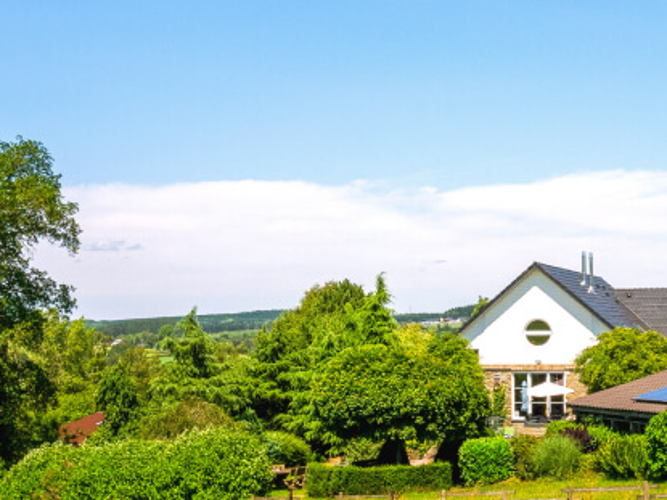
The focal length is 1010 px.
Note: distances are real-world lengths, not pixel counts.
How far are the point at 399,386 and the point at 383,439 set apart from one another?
7.17 ft

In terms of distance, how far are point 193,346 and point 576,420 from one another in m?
23.5

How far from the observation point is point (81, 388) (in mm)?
82405

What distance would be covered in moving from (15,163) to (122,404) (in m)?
31.2

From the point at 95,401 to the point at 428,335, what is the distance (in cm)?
2578

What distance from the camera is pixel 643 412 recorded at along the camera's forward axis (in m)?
33.2

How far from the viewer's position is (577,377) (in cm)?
4756

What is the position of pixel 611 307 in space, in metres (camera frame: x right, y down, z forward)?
(14.69, 3.05, 52.09)

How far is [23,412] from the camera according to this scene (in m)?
38.9

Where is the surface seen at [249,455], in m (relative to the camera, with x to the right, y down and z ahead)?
(-1.99, 5.05, 25.06)

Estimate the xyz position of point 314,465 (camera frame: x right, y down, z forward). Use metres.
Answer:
(-0.67, 8.12, 38.15)

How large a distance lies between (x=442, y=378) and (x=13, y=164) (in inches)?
659

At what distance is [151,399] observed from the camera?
54.6 m

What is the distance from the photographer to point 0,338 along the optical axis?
3896cm

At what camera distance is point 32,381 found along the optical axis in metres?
38.5

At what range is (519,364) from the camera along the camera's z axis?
49897 mm

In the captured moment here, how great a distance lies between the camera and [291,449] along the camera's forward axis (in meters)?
43.2
